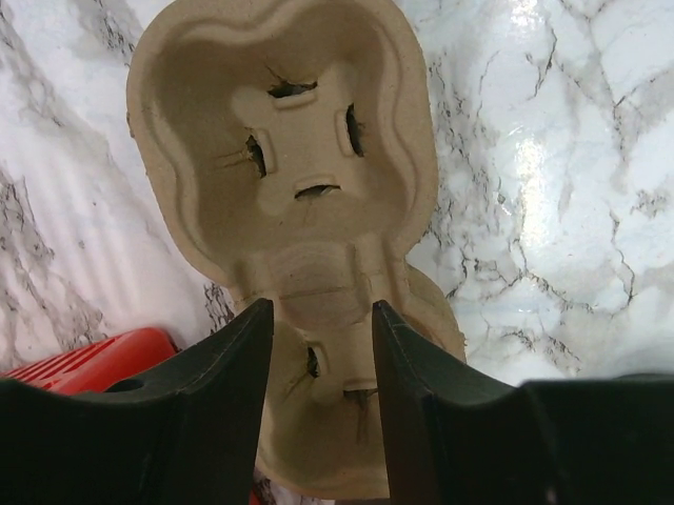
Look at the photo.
I want to know how far point (x=27, y=219) is from point (x=51, y=45). Use m. Round it. 0.10 meters
I want to know how far point (x=454, y=235) is from point (x=189, y=258). Use m. Round it. 0.13 meters
I want to know how far point (x=105, y=146) is from point (x=645, y=375). Use m. Round it. 0.33 meters
Which has the lower depth value, point (x=27, y=219) or point (x=189, y=258)? point (x=189, y=258)
